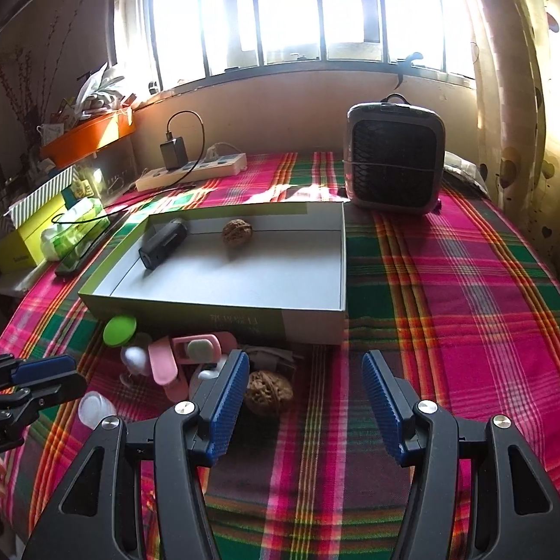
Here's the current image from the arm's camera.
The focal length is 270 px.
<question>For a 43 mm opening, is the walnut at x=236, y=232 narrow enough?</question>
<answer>Yes.</answer>
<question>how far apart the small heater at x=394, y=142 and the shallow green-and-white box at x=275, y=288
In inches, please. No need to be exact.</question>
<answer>8</answer>
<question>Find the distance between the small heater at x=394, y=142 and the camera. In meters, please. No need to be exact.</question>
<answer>0.24</answer>
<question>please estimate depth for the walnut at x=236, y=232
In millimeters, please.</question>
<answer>250</answer>
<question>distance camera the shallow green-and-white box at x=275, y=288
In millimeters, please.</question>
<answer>220</answer>
